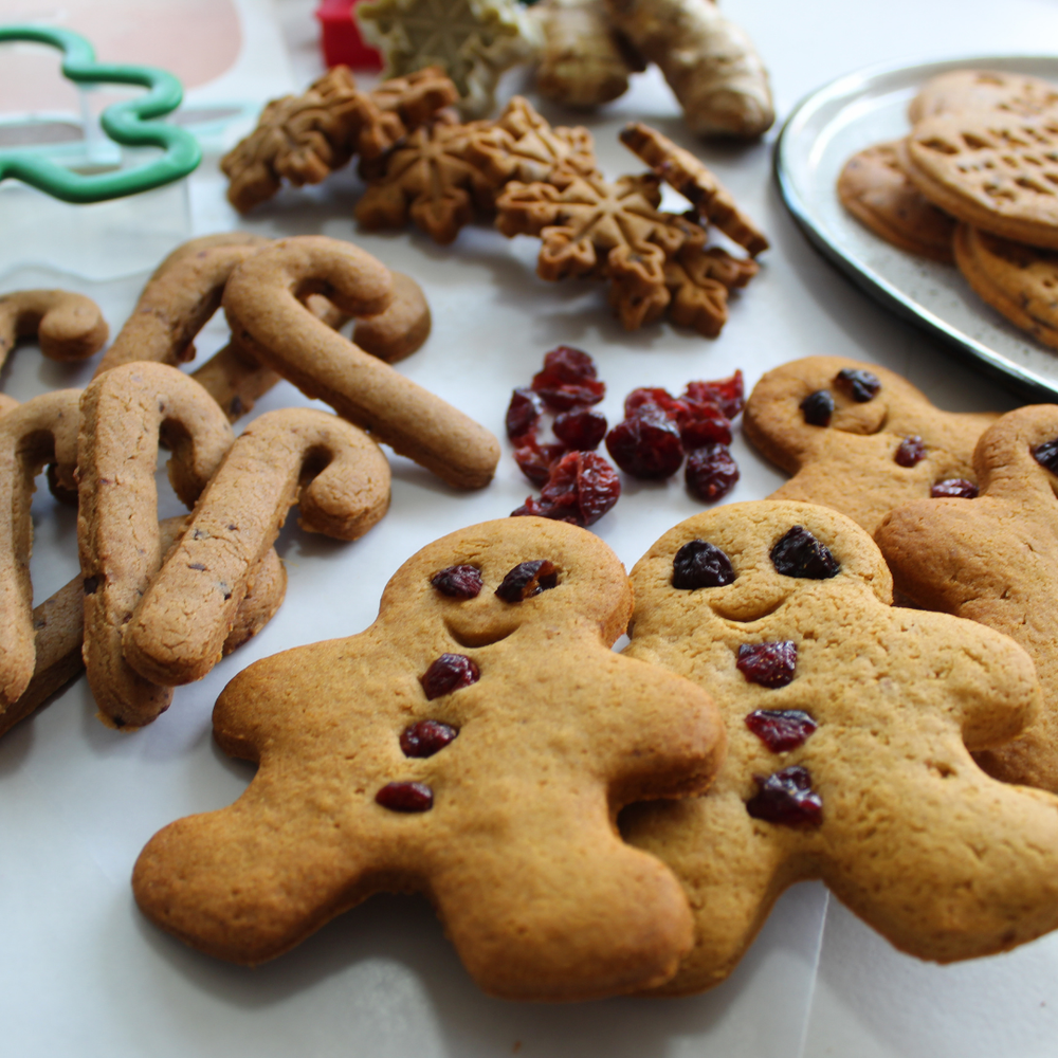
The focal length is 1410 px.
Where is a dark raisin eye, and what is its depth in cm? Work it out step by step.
Location: (803, 557)
Opposite edges: (776, 545), (837, 570)
Span in pixels = √((837 − 776)² + (570 − 545)²) = 66 px
True span ≈ 1.1 cm
Distance from the camera = focal length × true span ÷ span in pixels = 1410 × 1.1 ÷ 66 = 23.5 cm
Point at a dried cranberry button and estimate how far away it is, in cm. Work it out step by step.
Location: (786, 799)
Opposite edges: (754, 794), (822, 804)
Span in pixels = √((822 − 754)² + (804 − 794)²) = 69 px
True span ≈ 1.0 cm
Distance from the camera = focal length × true span ÷ span in pixels = 1410 × 1.0 ÷ 69 = 20.4 cm
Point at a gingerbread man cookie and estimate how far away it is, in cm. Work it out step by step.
Location: (456, 778)
Opposite edges: (132, 879), (704, 695)
Span in pixels = √((704 − 132)² + (879 − 695)²) = 601 px
True span ≈ 9.2 cm
Distance from the camera = focal length × true span ÷ span in pixels = 1410 × 9.2 ÷ 601 = 21.6 cm
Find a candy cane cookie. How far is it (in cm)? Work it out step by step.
Location: (133, 512)
Opposite edges: (105, 718), (156, 366)
Span in pixels = √((156 − 105)² + (718 − 366)²) = 356 px
True span ≈ 6.3 cm
Distance from the camera = focal length × true span ÷ span in pixels = 1410 × 6.3 ÷ 356 = 25.0 cm
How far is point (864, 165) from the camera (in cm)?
36.2
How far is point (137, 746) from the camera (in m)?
0.239
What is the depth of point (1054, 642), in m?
0.242
